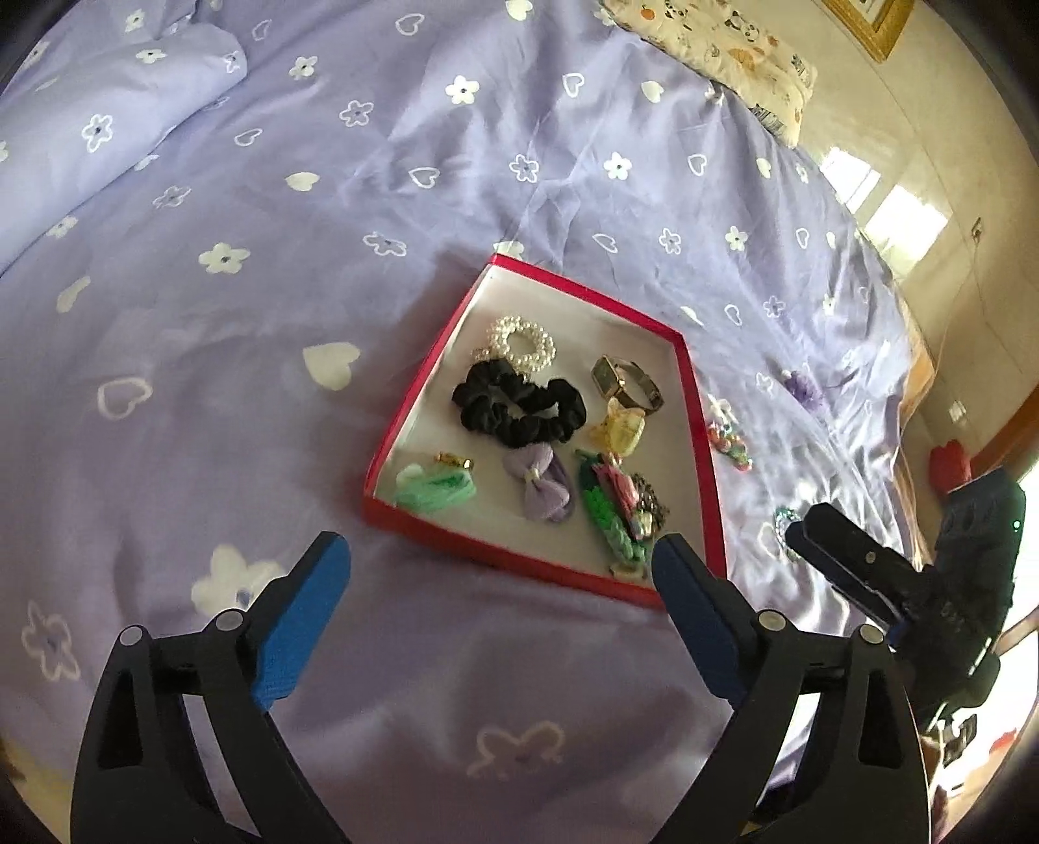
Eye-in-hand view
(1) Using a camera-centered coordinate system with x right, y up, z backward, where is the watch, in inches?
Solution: [4.3, 1.5, -13.1]
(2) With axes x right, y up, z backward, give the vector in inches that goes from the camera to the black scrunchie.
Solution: [0.4, 0.6, -10.6]
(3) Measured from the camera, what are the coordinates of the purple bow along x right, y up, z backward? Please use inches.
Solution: [1.0, -1.3, -8.8]
